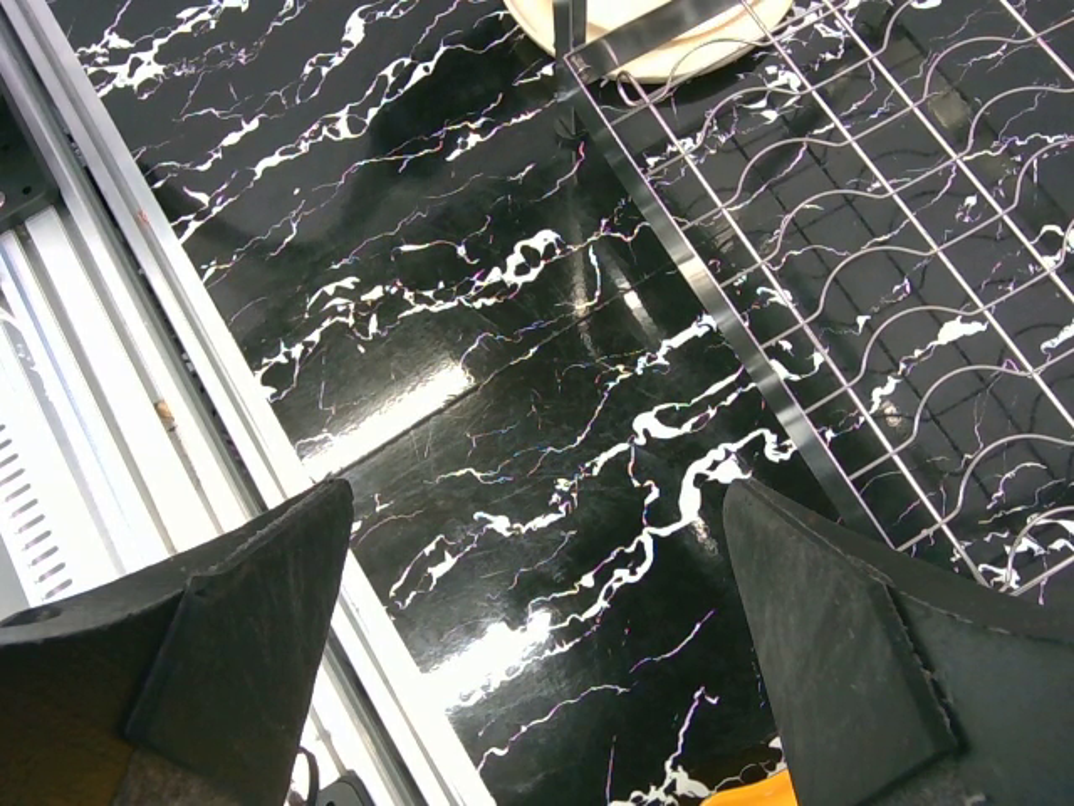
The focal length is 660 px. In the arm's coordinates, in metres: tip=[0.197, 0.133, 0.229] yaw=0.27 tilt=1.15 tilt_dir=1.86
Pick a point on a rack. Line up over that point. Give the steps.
Rack: at (856, 192)
Spot straight below the gripper: (562, 554)
Offset right in the image ≈ 0.184 m
Offset up in the image ≈ 0.213 m
Image right, in the arm's axes = (cos(yaw), sin(yaw)) = (cos(0.27), sin(0.27)) = (0.964, 0.267)
Image up, in the arm's axes = (-sin(yaw), cos(yaw)) = (-0.267, 0.964)
Move = offset right · image right + offset up · image up = 0.184 · (0.964, 0.267) + 0.213 · (-0.267, 0.964) = (0.121, 0.254) m
Goal = tip + move = (0.197, 0.133) + (0.121, 0.254) = (0.318, 0.387) m
Distance to move = √(0.121² + 0.254²) = 0.281 m
Lined up to begin with (within 0.02 m)? 0.281 ≥ 0.02, so no
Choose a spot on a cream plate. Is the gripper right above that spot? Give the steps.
Cream plate: at (735, 26)
Spot straight below the gripper: (562, 554)
Offset right in the image ≈ 0.120 m
Offset up in the image ≈ 0.334 m
Image right, in the arm's axes = (cos(yaw), sin(yaw)) = (cos(0.27), sin(0.27)) = (0.964, 0.267)
Image up, in the arm's axes = (-sin(yaw), cos(yaw)) = (-0.267, 0.964)
Move = offset right · image right + offset up · image up = 0.120 · (0.964, 0.267) + 0.334 · (-0.267, 0.964) = (0.027, 0.354) m
Goal = tip + move = (0.197, 0.133) + (0.027, 0.354) = (0.224, 0.487) m
Distance to move = √(0.027² + 0.354²) = 0.355 m
Lined up (within 0.02 m)? 0.355 ≥ 0.02, so no
